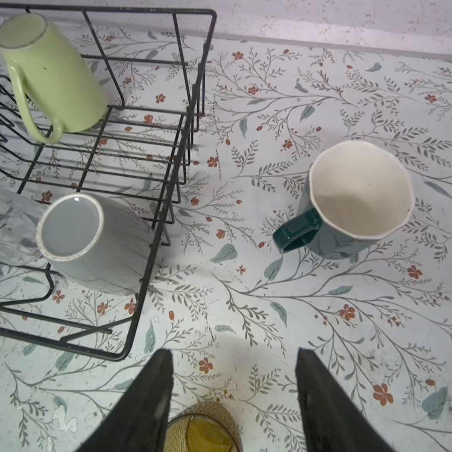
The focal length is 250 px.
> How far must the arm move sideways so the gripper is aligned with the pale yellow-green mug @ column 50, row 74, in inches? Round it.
left by 8 inches
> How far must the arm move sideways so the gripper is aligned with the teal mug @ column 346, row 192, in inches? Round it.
right by 4 inches
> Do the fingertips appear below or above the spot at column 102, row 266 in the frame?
below
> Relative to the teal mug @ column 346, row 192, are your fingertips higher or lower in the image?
lower
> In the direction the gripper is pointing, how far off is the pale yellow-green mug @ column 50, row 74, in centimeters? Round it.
approx. 27 centimeters
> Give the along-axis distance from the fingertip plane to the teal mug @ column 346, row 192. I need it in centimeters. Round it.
approx. 15 centimeters
